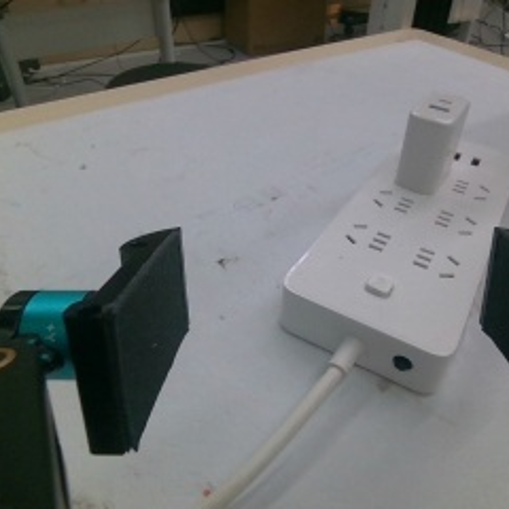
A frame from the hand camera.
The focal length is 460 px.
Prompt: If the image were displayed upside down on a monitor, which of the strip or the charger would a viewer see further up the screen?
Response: The strip.

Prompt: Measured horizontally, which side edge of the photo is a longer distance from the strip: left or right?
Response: Left.

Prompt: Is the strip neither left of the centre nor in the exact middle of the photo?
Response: Yes.

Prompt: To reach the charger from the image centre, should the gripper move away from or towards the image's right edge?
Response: Towards.

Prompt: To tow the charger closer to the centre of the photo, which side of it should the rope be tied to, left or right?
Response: Left.

